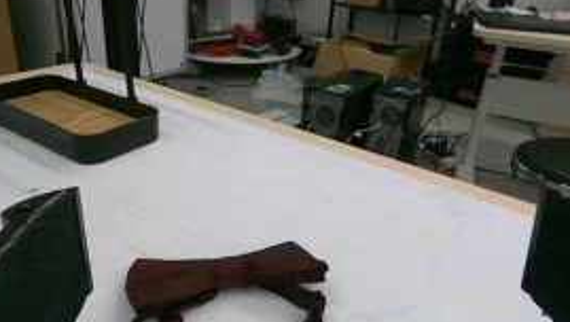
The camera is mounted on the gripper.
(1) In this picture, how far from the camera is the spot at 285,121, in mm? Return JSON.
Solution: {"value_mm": 1935}
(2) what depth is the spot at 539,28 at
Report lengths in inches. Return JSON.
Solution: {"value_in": 52.2}
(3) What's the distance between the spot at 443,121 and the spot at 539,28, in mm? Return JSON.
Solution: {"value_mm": 1207}
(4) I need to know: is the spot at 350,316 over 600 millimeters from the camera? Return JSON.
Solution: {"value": false}
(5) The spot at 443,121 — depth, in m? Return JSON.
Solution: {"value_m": 2.514}
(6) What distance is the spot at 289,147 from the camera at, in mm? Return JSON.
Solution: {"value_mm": 486}
